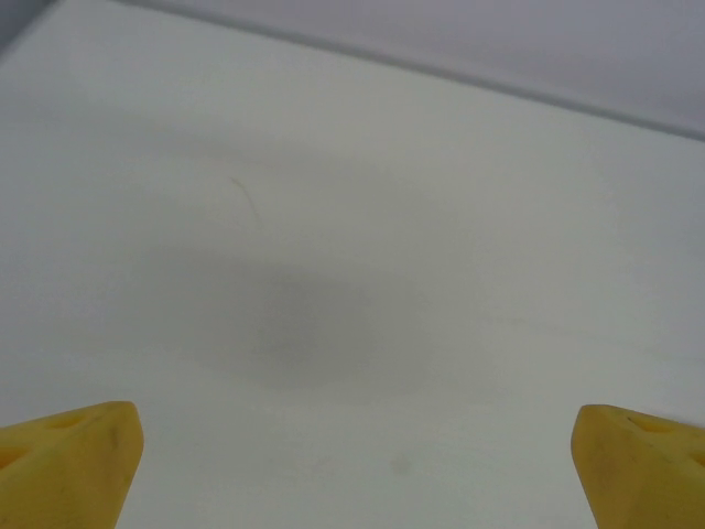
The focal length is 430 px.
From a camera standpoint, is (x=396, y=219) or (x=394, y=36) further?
(x=394, y=36)

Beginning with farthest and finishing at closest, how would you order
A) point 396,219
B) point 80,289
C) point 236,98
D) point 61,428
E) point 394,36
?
point 394,36
point 236,98
point 396,219
point 80,289
point 61,428

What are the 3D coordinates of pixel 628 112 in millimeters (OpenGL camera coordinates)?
(320, 174, -490)

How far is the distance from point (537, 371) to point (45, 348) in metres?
0.314

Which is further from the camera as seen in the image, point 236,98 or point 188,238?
point 236,98

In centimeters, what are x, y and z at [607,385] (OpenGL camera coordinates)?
(18.2, -8.5, -30.0)

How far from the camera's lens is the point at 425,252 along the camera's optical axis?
0.334 metres

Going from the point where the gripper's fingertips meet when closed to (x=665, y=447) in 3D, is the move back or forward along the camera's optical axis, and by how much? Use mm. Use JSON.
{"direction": "back", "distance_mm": 24}

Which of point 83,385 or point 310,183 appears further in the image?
point 310,183

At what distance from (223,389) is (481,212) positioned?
247 millimetres

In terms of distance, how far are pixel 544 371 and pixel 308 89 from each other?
317 millimetres

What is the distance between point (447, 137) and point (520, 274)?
0.152 metres

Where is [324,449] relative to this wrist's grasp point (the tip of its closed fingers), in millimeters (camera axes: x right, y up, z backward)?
(-16, -72, -157)

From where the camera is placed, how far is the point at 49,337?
0.844ft

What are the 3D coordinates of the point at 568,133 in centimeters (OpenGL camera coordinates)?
(22.6, 13.4, -44.0)

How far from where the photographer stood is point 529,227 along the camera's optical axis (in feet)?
1.196

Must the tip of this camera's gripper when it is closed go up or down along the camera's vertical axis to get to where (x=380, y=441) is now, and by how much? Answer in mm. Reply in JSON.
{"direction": "down", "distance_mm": 71}

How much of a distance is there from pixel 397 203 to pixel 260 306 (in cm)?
14.2

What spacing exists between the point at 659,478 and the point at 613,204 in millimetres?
394

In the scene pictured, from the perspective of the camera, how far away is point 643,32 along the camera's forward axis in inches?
16.81

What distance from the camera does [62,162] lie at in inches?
12.72

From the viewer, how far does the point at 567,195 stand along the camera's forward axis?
0.392 m

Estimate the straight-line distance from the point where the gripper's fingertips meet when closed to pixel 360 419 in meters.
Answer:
0.179

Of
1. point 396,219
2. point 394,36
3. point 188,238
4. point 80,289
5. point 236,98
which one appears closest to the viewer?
point 80,289

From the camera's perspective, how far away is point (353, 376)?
0.275m

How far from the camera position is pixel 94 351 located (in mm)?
257

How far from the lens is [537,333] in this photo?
12.32 inches
